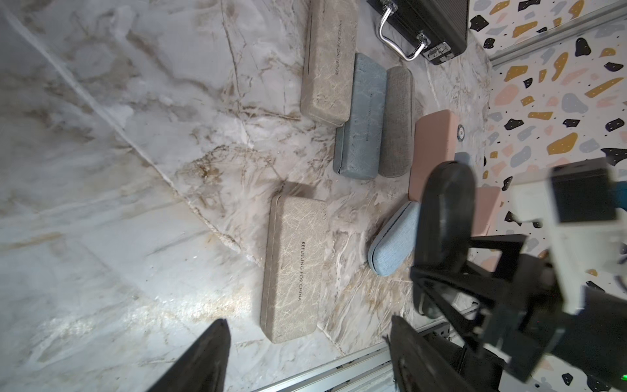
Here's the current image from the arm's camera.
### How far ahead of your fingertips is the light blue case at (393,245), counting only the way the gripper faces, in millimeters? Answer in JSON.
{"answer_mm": 230}

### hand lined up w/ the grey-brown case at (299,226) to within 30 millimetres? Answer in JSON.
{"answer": false}

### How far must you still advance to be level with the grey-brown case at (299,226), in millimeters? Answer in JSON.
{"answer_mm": 157}

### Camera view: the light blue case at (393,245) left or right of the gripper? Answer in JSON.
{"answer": "right"}

